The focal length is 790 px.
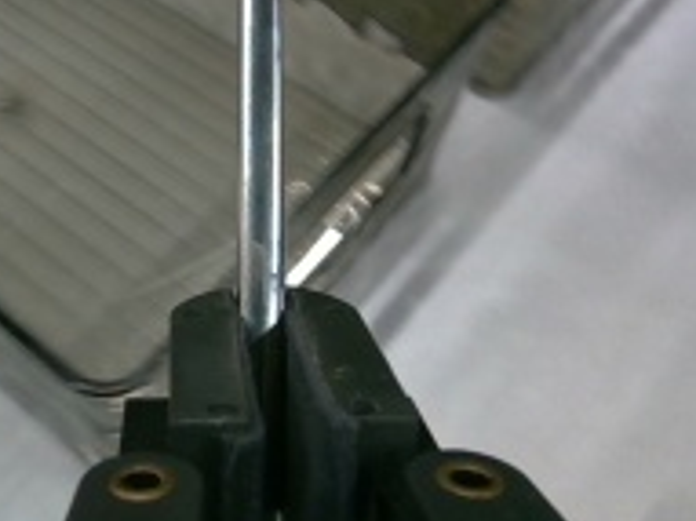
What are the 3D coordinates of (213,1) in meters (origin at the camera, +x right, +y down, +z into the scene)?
(-0.049, -0.093, 0.284)

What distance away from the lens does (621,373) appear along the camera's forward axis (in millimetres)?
246

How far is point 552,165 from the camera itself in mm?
285

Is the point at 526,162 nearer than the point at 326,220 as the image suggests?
No

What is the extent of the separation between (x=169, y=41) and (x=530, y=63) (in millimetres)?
128

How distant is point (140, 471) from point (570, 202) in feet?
0.753

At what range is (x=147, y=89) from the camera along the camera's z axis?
0.276 m

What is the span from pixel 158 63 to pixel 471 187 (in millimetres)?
119

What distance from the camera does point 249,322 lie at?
0.332 ft

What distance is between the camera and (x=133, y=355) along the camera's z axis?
0.222 m

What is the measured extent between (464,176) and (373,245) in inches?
1.69

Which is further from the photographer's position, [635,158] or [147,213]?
[635,158]

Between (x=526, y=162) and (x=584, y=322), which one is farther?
(x=526, y=162)

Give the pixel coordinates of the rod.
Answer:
(260, 118)

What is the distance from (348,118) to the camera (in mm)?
281

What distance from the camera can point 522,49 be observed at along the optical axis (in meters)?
0.282

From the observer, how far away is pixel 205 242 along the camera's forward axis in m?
0.246

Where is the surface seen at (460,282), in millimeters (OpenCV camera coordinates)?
(33, 7, 255)
